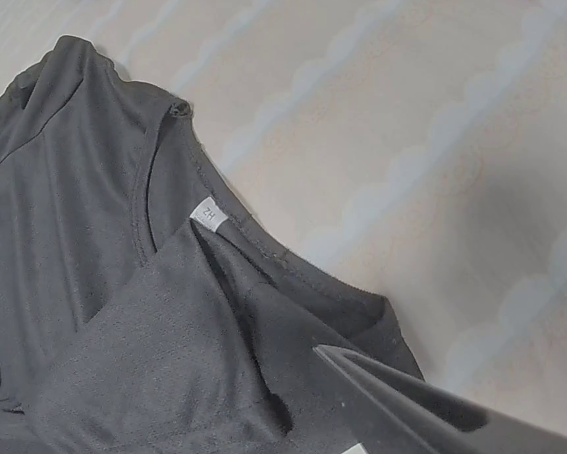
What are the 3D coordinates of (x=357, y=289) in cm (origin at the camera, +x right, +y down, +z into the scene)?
(3.3, 2.7, 15.9)

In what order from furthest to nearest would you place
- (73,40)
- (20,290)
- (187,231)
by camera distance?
(73,40) > (20,290) > (187,231)

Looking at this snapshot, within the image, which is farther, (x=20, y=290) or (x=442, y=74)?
(x=20, y=290)

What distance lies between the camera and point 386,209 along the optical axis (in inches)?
6.49

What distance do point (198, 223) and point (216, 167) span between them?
36 millimetres

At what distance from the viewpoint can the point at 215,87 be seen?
0.210m

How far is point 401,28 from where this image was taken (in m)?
0.183

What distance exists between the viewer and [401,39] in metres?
0.182

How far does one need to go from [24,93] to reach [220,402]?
325mm

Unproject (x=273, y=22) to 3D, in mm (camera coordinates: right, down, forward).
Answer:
(1, -134, 210)

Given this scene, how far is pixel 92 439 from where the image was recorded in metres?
0.162

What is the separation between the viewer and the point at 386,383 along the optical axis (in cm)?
8.3

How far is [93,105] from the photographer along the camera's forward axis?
227mm

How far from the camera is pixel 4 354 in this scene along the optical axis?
195mm

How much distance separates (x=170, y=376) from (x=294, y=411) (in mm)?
65

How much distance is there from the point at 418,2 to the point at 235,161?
145 mm

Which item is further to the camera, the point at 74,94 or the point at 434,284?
the point at 74,94

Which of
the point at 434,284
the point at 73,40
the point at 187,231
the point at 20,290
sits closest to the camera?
the point at 434,284

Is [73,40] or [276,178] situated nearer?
[276,178]

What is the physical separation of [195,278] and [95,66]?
0.204 meters

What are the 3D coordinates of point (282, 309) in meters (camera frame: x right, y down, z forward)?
(0.000, 0.037, 0.159)

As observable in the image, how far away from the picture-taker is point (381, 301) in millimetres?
154

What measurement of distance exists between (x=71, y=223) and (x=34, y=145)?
0.107 metres
